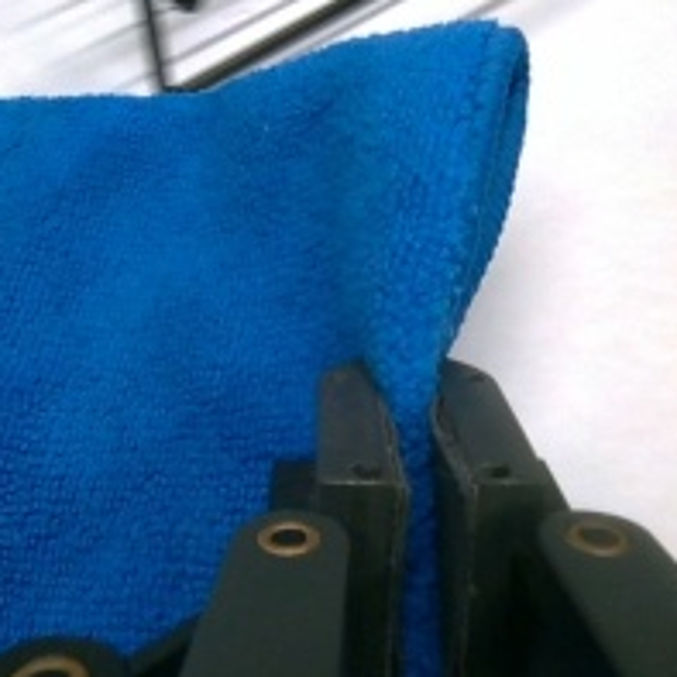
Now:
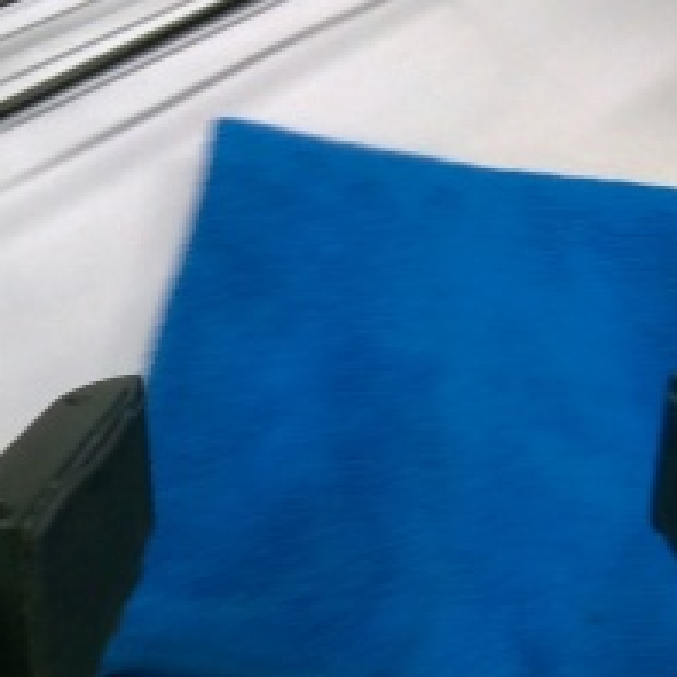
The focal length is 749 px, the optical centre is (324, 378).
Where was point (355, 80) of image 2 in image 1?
[583, 44]
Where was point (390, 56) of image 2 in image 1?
[619, 14]
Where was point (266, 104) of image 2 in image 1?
hidden
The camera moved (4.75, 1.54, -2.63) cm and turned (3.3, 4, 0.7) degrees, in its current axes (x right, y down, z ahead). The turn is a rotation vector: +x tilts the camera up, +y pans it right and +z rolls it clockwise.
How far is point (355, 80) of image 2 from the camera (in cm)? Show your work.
Same point in image 1: (583, 44)
Lens distortion: small
Corrected for the turn = (583, 44) rotated by (-3.3, -4, -0.7) degrees = (517, 98)
Shift in x = 517 - 355 = 162 px
Pixels from centre = 517 - 324 = 193 px
Depth = (focal length * move right - pixels from centre * move ahead) / shift = (749 * 4.75 - 193 * (-2.63)) / 162 = (3557.75 - (-507.59)) / 162 = 4065.34 / 162 = 25.1 cm
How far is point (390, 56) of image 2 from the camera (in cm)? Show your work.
Same point in image 1: (619, 14)
Lens distortion: small
Corrected for the turn = (619, 14) rotated by (-3.3, -4, -0.7) degrees = (550, 71)
Shift in x = 550 - 390 = 160 px
Pixels from centre = 550 - 324 = 226 px
Depth = (focal length * move right - pixels from centre * move ahead) / shift = (749 * 4.75 - 226 * (-2.63)) / 160 = (3557.75 - (-594.38)) / 160 = 4152.13 / 160 = 26.0 cm
